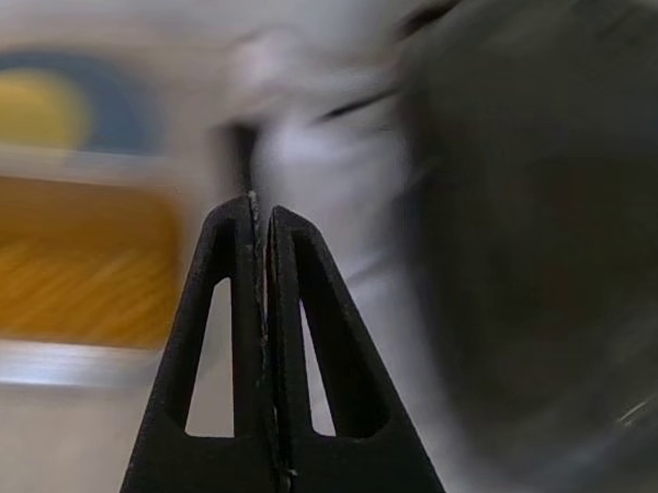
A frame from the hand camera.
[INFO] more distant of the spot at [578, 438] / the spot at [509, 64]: The spot at [509, 64].
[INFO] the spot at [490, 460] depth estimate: 45.8 cm.
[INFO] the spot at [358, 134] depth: 65.4 cm.
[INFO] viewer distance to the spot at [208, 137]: 65.6 cm.
